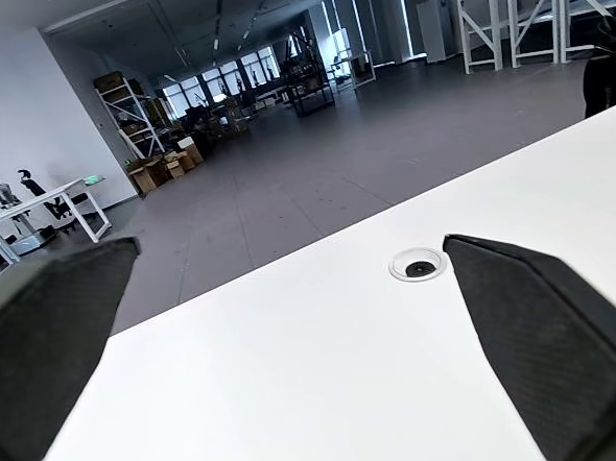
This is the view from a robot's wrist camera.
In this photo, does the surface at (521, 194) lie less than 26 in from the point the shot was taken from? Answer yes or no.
Yes.
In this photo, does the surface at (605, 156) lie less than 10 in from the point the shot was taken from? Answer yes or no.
No.
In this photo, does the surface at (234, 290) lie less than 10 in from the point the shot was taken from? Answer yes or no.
No.
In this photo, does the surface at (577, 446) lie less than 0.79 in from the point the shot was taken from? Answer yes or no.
No.
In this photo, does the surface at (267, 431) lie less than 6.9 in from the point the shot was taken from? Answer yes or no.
No.
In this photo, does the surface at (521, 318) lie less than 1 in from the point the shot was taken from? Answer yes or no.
No.
